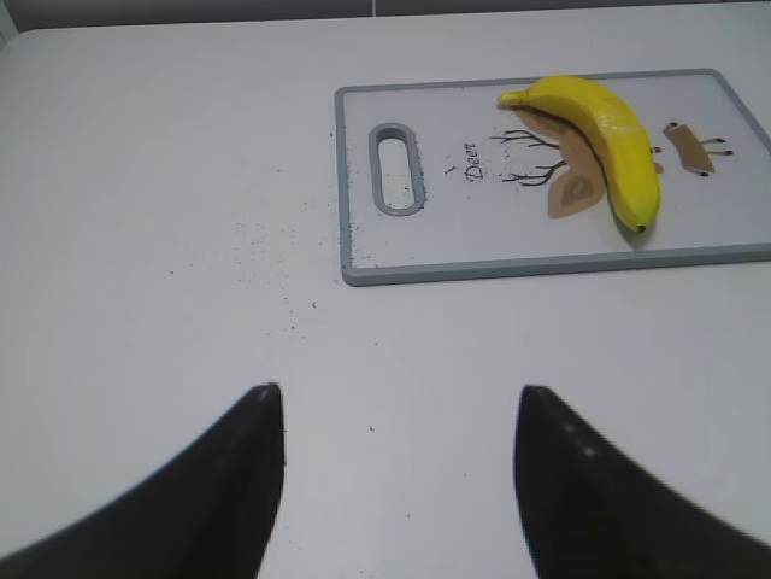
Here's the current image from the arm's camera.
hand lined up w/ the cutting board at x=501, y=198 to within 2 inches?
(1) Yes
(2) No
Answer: (2) No
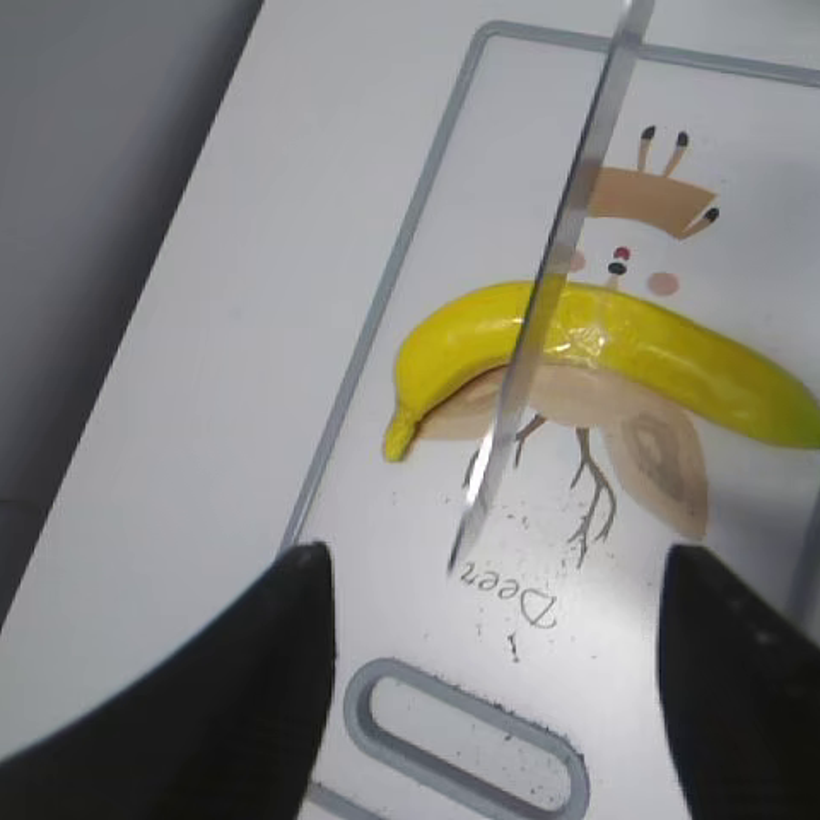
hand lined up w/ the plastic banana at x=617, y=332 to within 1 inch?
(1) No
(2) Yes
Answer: (1) No
